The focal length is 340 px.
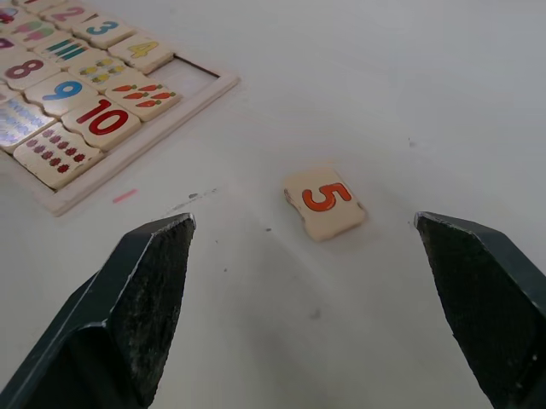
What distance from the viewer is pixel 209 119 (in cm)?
18.1

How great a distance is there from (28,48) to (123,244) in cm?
21.6

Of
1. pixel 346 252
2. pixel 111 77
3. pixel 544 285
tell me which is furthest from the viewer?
pixel 111 77

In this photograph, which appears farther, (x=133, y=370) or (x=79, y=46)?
(x=79, y=46)

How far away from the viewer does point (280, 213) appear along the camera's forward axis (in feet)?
0.480

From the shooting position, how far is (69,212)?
0.144 metres

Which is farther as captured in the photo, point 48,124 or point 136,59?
point 136,59

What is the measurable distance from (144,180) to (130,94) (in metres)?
0.061

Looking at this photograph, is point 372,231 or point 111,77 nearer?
point 372,231

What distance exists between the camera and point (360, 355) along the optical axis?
0.111 m

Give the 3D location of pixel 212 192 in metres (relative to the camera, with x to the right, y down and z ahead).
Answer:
(-0.028, -0.005, 0.153)

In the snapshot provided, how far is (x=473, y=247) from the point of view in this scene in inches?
2.90

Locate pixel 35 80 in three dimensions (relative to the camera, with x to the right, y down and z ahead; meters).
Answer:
(-0.139, -0.071, 0.190)

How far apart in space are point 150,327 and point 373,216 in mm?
106

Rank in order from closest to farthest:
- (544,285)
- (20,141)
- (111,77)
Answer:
(544,285) → (20,141) → (111,77)

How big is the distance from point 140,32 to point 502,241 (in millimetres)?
243

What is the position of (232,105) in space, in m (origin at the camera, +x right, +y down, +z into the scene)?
(-0.024, -0.055, 0.188)

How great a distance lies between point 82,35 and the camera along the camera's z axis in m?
0.218

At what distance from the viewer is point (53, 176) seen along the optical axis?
15.0 centimetres

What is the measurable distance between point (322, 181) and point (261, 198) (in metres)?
0.029

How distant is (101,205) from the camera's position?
0.147m

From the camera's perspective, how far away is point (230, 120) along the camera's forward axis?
0.594ft

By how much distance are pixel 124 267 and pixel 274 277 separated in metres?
0.073
